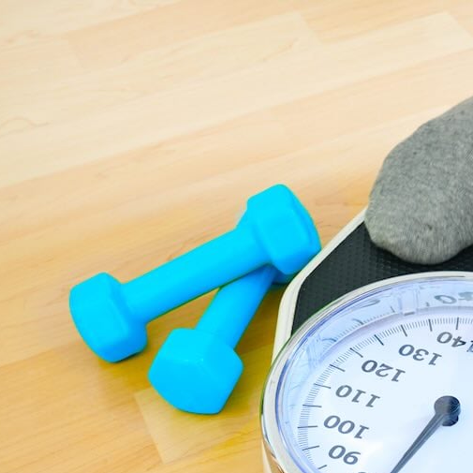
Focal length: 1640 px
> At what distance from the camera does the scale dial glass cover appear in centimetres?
about 86.7 centimeters
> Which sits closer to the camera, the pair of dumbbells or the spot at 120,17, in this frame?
the pair of dumbbells
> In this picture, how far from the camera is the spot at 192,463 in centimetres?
about 94.0 centimeters
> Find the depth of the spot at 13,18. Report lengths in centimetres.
about 133.2 centimeters
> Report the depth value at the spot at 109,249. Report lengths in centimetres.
about 109.0 centimeters
